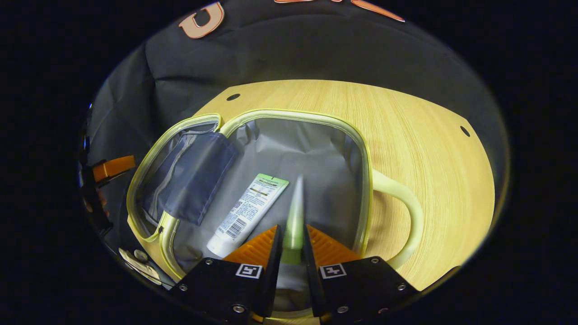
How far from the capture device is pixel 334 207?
17.3cm

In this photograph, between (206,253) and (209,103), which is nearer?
(206,253)

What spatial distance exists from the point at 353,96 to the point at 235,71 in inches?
17.89

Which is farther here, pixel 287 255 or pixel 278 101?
pixel 278 101

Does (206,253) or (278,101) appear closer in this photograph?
(206,253)

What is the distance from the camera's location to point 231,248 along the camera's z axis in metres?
0.14

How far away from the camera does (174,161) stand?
231 mm

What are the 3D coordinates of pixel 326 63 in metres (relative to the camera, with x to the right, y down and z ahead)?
(0.110, -0.360, 0.326)

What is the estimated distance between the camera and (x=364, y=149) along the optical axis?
14.0cm

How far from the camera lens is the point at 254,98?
39.7 centimetres

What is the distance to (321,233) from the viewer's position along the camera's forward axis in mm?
124

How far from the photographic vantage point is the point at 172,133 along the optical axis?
0.850ft

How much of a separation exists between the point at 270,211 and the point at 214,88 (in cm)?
68.4

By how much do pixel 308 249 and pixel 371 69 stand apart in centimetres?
50.4

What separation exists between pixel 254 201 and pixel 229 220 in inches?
1.80

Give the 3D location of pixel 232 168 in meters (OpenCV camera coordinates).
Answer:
(-0.094, 0.003, 0.219)

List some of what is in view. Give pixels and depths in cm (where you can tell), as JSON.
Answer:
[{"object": "wooden bench", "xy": [420, 135]}, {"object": "open suitcase", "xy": [361, 149], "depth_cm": 14.8}]

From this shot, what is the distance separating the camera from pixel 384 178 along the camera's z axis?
0.14m
